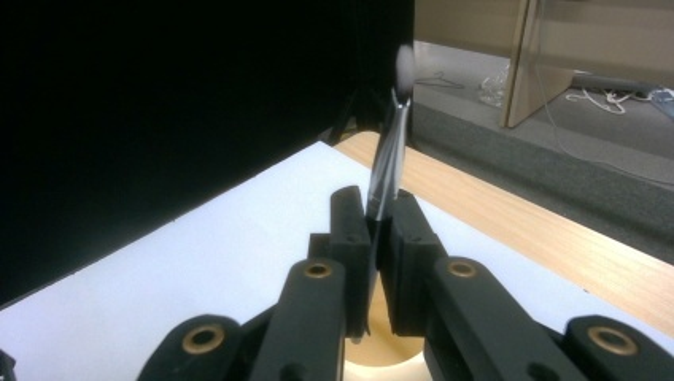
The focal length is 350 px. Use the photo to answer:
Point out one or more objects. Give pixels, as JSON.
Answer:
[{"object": "brush", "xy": [390, 150]}]

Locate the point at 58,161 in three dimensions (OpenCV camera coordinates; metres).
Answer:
(-0.625, -0.066, 0.770)

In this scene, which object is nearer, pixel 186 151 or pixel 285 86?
pixel 186 151

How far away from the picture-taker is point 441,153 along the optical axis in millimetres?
1997

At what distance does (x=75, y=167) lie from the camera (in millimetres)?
797

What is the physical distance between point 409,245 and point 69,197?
976mm

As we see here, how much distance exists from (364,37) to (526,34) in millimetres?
707

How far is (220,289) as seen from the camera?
0.359 metres

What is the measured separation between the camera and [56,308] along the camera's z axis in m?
0.367

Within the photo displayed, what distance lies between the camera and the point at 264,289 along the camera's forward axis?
351 mm

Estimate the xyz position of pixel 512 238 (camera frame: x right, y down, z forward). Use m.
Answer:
(0.195, 0.054, 0.381)

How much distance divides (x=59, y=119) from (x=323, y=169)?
2.142 ft

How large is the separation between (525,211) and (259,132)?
885 mm

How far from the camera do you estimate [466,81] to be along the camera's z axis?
2.115 metres

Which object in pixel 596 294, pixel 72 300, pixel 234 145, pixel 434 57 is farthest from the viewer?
pixel 434 57

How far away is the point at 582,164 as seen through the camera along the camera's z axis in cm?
142.2

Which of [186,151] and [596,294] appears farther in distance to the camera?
[186,151]

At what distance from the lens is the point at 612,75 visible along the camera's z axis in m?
1.305
